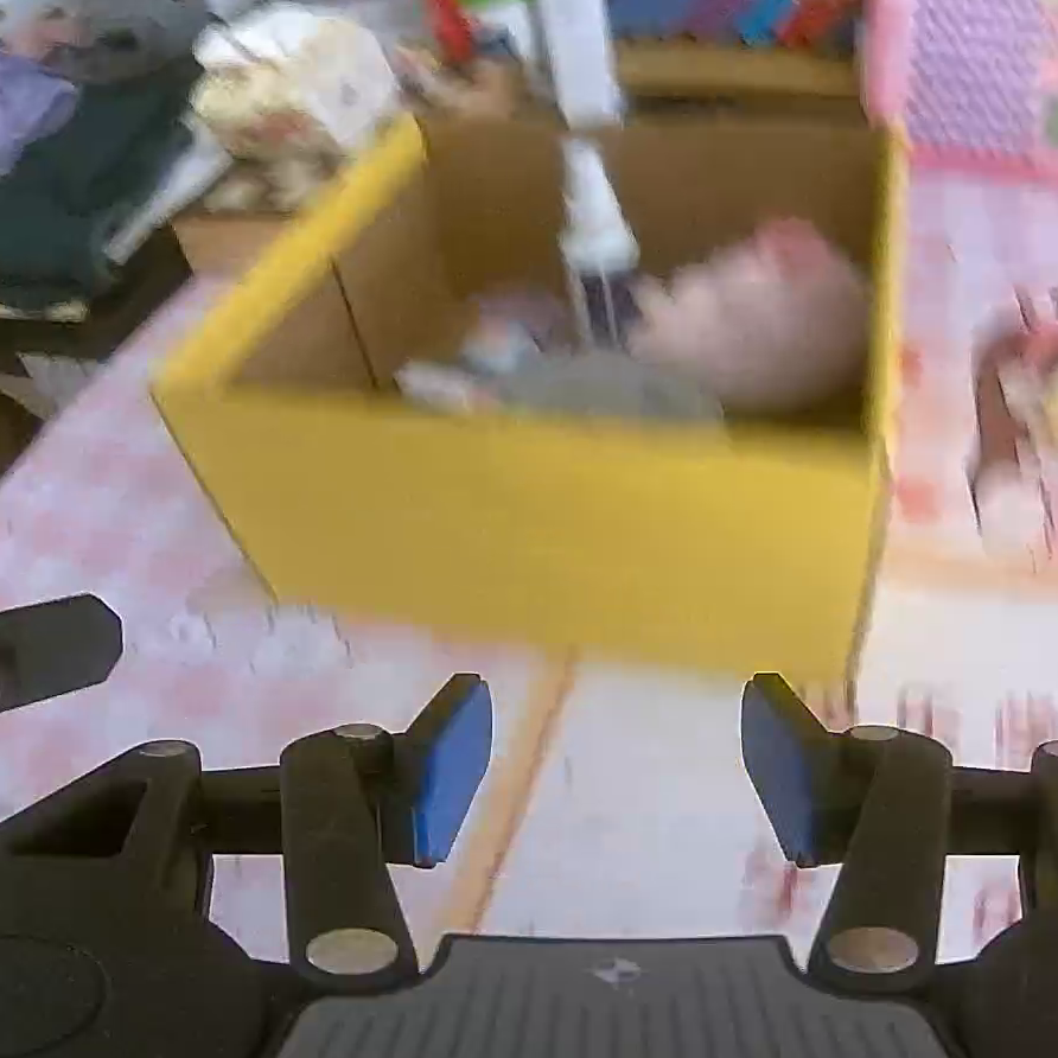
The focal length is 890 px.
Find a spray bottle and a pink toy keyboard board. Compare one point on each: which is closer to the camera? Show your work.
Spray bottle: pixel (597, 242), depth ≈ 37.2 cm
Pink toy keyboard board: pixel (1045, 33), depth ≈ 48.7 cm
Depths: 37.2 < 48.7
Answer: spray bottle
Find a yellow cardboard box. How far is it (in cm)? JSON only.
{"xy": [702, 547], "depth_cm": 25.6}
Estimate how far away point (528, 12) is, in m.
0.678
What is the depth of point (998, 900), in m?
0.240
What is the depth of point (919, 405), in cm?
39.8
